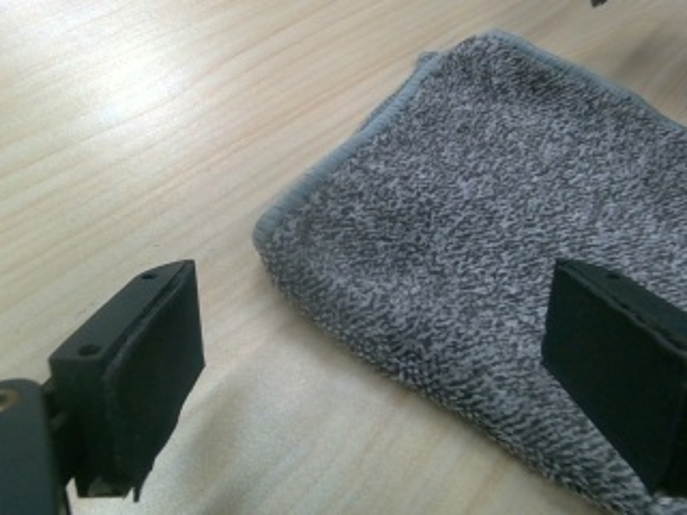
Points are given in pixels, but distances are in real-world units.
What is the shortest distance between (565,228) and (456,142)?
0.139 feet

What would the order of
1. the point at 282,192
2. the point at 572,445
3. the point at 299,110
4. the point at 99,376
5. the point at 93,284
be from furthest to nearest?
the point at 299,110, the point at 282,192, the point at 93,284, the point at 572,445, the point at 99,376

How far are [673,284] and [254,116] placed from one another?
0.153 meters

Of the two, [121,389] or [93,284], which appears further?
[93,284]

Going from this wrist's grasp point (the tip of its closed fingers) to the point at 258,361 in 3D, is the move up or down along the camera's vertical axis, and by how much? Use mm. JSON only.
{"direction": "down", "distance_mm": 22}

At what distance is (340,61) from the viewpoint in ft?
0.680

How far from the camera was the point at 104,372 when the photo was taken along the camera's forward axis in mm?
64

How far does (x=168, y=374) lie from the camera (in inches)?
3.18

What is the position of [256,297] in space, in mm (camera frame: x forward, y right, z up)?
(141, -26, -12)

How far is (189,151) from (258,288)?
64mm

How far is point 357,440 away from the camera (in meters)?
0.121

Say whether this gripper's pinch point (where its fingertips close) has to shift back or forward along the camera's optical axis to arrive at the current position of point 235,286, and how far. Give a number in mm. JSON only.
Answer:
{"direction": "forward", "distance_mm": 28}

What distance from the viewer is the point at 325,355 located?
13.3cm

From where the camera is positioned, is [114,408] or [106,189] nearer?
[114,408]

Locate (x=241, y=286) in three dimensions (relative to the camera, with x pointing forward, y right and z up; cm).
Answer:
(14.2, -3.1, -0.9)

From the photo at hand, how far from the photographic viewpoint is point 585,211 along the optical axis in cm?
14.1

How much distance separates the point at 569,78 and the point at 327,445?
151 mm

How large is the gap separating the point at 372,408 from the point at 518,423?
37 millimetres

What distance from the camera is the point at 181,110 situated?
18.0 centimetres

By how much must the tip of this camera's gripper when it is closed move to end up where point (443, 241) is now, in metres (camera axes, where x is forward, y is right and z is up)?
(0.010, 0.021, 0.012)

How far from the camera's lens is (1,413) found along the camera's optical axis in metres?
0.060

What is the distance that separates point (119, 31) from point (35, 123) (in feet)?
0.210

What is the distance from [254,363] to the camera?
0.129 m

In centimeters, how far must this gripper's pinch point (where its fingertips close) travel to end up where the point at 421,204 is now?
3.2

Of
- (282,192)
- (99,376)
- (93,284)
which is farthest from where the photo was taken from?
(282,192)

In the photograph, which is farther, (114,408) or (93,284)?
(93,284)

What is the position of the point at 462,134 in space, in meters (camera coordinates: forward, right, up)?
(0.155, 0.039, 0.041)
